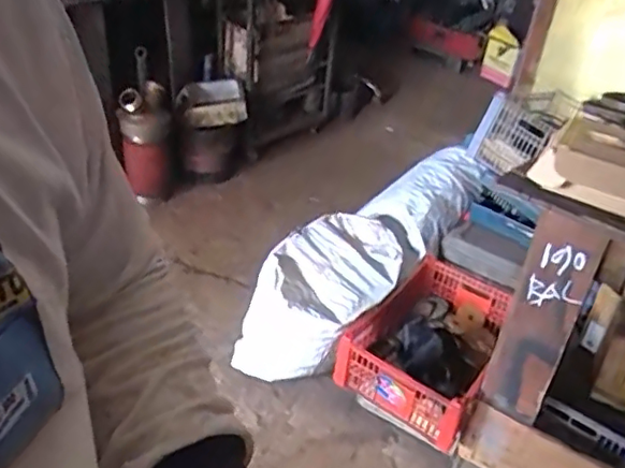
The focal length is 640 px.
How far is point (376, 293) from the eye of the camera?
1.566 metres

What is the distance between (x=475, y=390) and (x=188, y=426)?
1.129m

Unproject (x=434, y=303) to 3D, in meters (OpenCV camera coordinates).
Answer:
(0.331, 0.188, 1.728)

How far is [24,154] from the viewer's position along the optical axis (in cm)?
23.6

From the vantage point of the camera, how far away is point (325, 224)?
166.8 cm

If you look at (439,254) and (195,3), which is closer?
(439,254)

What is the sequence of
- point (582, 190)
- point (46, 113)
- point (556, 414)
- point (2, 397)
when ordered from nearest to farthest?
1. point (2, 397)
2. point (46, 113)
3. point (582, 190)
4. point (556, 414)

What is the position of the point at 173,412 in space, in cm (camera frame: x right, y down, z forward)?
(-7.6, 9.7, 34.7)

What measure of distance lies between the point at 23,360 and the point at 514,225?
64.17 inches

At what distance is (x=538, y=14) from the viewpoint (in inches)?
78.97

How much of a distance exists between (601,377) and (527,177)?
621 mm

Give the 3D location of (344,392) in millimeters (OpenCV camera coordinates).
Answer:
(83, 417, 1674)

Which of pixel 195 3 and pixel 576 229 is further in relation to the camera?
pixel 195 3

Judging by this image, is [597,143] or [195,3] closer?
[597,143]

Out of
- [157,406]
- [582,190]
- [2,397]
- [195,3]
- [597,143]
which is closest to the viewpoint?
[2,397]

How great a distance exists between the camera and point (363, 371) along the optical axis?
4.813 ft

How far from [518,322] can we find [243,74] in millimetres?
1532

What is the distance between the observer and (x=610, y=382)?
144.0cm

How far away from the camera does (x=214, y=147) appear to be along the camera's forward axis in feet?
8.279

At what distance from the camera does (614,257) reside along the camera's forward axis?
1851mm

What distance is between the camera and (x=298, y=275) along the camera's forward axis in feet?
5.181

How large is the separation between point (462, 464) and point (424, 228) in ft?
2.077

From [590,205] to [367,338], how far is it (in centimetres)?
67.3
